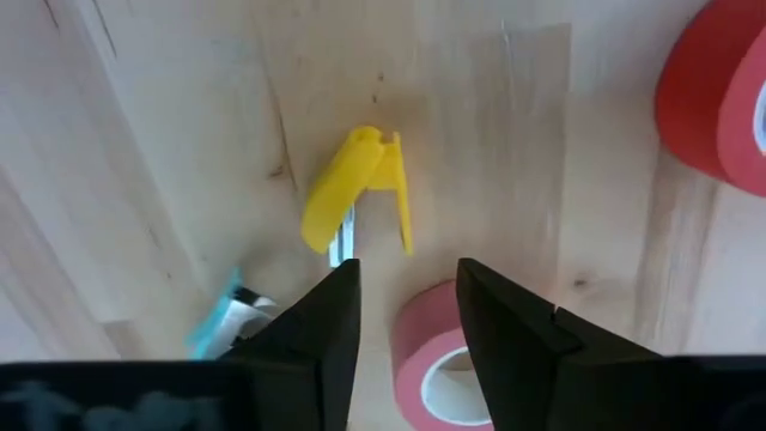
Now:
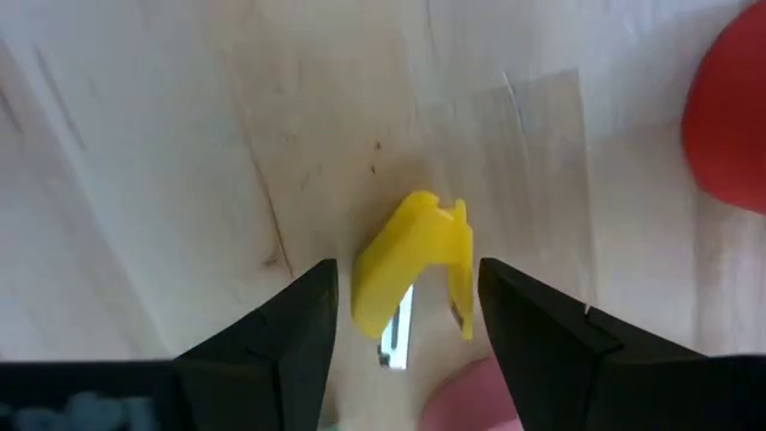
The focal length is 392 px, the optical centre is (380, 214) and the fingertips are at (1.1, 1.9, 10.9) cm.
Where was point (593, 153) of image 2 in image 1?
[573, 103]
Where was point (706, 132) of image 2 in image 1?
[677, 94]
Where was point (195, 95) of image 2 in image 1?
[218, 14]
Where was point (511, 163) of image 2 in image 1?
[498, 105]
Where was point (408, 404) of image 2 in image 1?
[382, 311]
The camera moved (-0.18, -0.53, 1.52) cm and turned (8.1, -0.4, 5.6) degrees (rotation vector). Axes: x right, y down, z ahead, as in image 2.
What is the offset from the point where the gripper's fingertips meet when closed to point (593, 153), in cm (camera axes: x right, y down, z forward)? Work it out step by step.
In image 1: (573, 103)
Lens distortion: small
With the camera's turn undone = (573, 103) rotated by (-8.1, 0.4, -5.6) degrees = (561, 143)
Disparity in x = 561 - 593 = -32 px
Pixels from centre = 561 - 380 = 181 px
Depth = (focal length × move right - pixels from centre × move ahead) / disparity = (392 × (-0.18) - 181 × 1.52) / (-32) = (-70.56 - 275.12) / (-32) = -345.68 / (-32) = 10.8 cm
Right of the camera = (x - centre x) × depth / focal length = (593 - 380) × 10.8 / 392 = 5.9 cm
Down from the camera = (y - centre y) × depth / focal length = (153 - 214) × 10.8 / 392 = -1.7 cm
Offset = (right, down, depth) - fingertips = (5.9, -1.7, 10.8) - (1.1, 1.9, 10.9) = (4.8, -3.6, -0.1) cm
Between the fingers? no
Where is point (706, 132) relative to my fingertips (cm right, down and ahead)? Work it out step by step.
In image 1: (677, 94)
Lens distortion: small
With the camera's turn undone = (677, 94) rotated by (-8.1, 0.4, -5.6) degrees = (660, 125)
Disparity in x = 660 - 706 = -46 px
Pixels from centre = 660 - 380 = 280 px
Depth = (focal length × move right - pixels from centre × move ahead) / disparity = (392 × (-0.18) - 280 × 1.52) / (-46) = (-70.56 - 425.6) / (-46) = -496.16 / (-46) = 10.8 cm
Right of the camera = (x - centre x) × depth / focal length = (706 - 380) × 10.8 / 392 = 9.0 cm
Down from the camera = (y - centre y) × depth / focal length = (132 - 214) × 10.8 / 392 = -2.3 cm
Offset = (right, down, depth) - fingertips = (9.0, -2.3, 10.8) - (1.1, 1.9, 10.9) = (7.9, -4.2, -0.1) cm
Between the fingers? no
